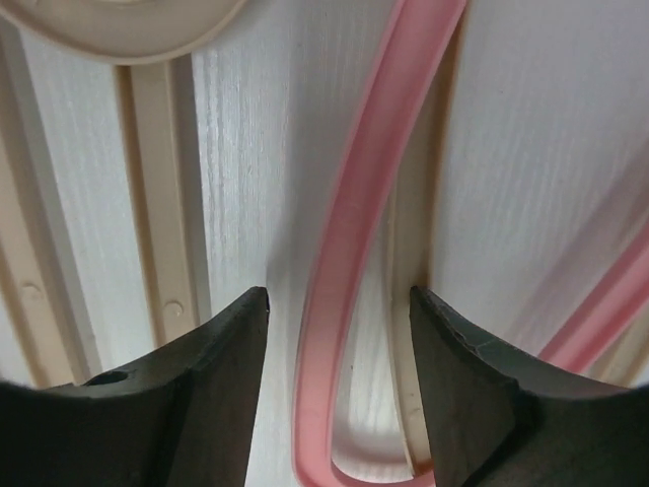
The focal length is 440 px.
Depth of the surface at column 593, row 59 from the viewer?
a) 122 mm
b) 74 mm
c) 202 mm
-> a
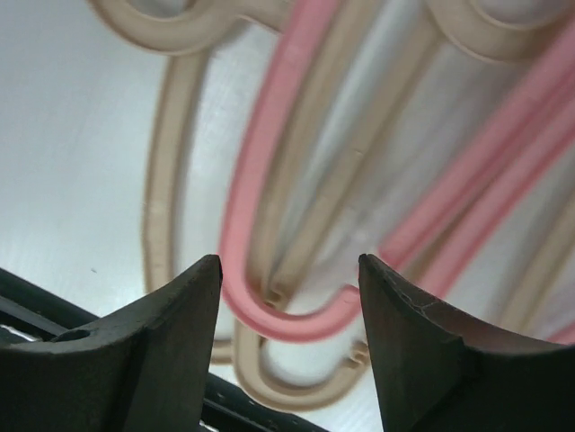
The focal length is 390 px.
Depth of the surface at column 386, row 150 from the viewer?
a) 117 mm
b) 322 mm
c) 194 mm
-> c
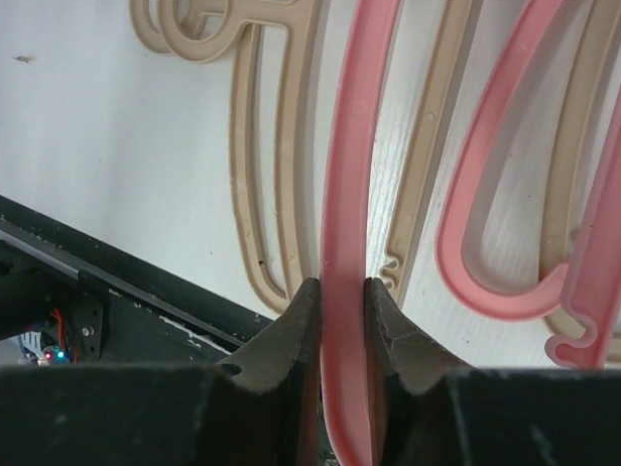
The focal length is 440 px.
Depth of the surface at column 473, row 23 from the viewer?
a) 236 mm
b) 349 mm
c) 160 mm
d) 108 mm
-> a
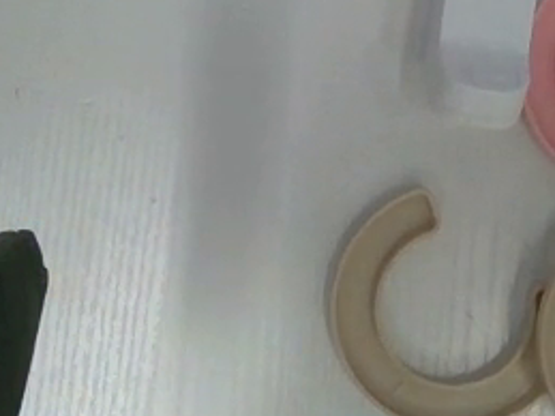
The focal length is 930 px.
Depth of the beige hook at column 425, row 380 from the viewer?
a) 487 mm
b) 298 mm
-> b
